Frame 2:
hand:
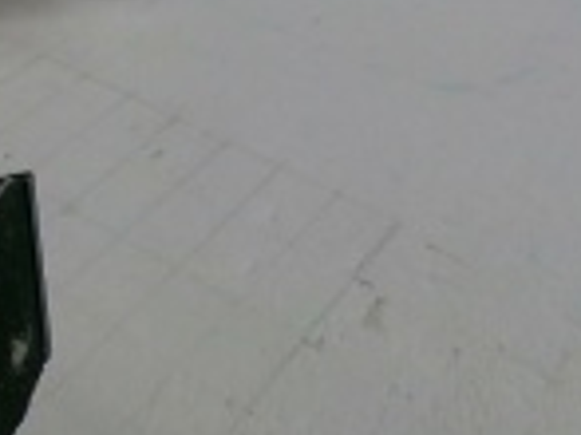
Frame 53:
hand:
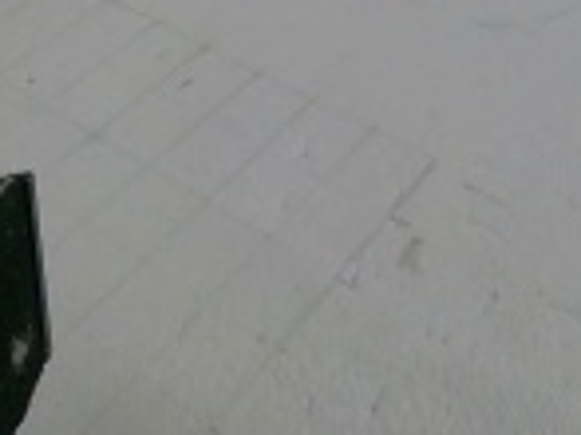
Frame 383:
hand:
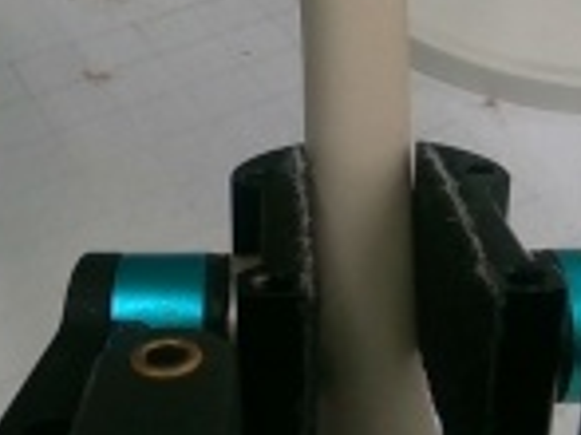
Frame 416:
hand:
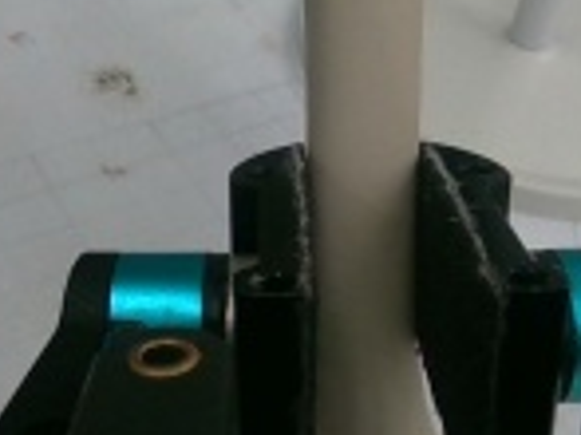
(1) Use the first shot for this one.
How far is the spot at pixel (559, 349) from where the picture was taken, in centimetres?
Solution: 20.8cm.
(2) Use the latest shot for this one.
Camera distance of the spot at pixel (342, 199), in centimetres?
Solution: 10.4cm.
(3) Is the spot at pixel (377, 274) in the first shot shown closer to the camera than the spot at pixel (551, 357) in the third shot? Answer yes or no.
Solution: No.
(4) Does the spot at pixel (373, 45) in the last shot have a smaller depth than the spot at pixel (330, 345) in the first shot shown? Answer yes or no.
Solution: Yes.
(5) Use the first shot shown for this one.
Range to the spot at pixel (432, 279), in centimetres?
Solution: 22.2cm.
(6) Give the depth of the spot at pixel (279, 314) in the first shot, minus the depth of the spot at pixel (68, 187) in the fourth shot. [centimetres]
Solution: -9.4cm.
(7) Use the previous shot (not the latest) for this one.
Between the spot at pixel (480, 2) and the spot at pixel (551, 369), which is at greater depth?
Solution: The spot at pixel (480, 2).
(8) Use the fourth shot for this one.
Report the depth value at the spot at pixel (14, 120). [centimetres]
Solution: 33.0cm.
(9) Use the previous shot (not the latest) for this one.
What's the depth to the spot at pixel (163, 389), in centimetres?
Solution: 6.4cm.
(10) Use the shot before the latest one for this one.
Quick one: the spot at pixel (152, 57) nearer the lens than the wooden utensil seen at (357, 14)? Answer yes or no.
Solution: No.
